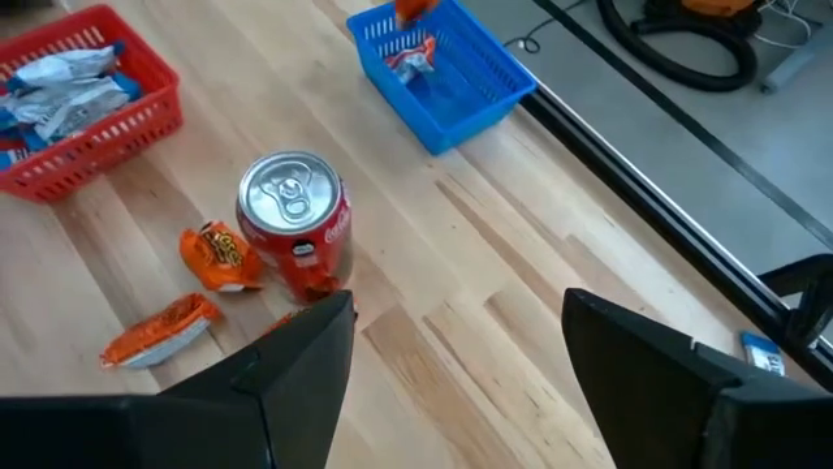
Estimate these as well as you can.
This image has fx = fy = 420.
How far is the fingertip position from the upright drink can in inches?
5.7 inches
